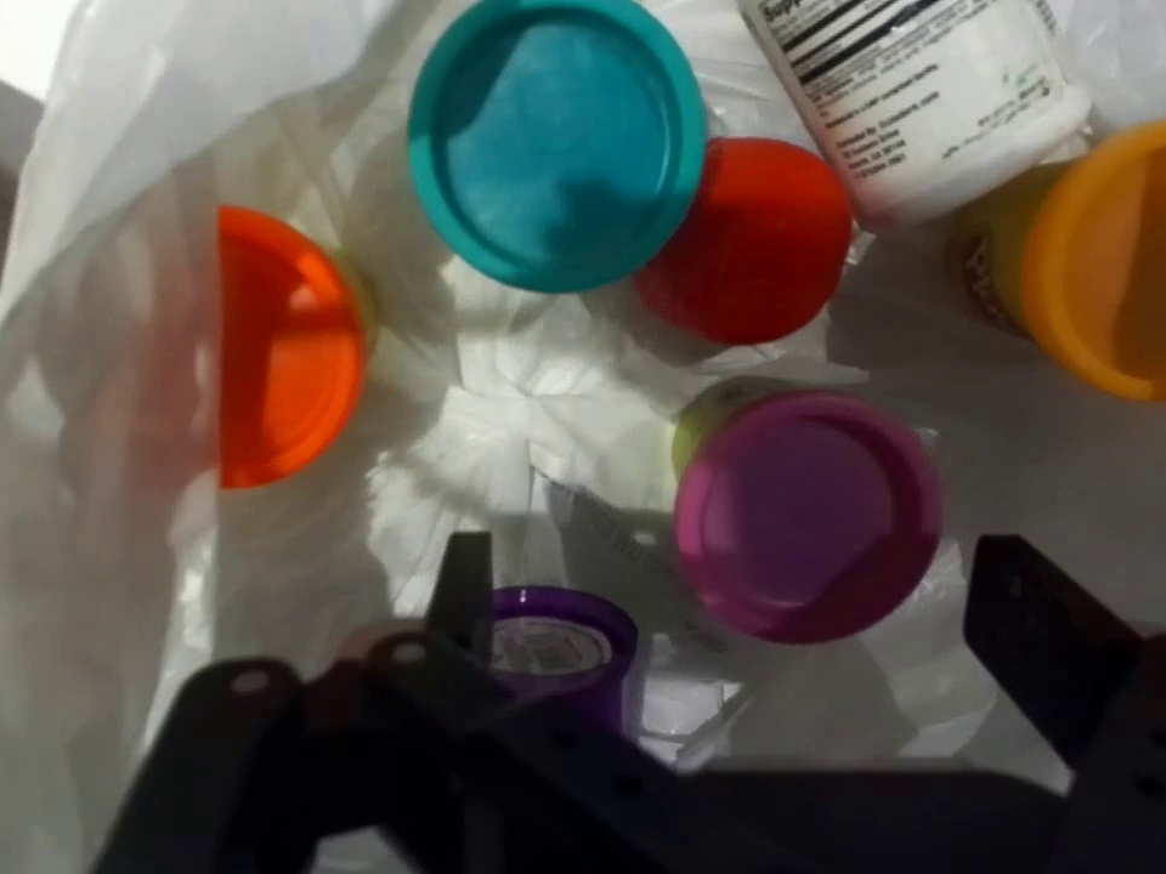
direct distance the orange-red lid at (295, 338)–the purple container at (808, 499) (mm) = 102
the purple container at (808, 499) est. width (mm) = 52
the purple container at (808, 499) z-depth (mm) = 177
camera-to-orange-red lid at (295, 338) distance (mm) = 159
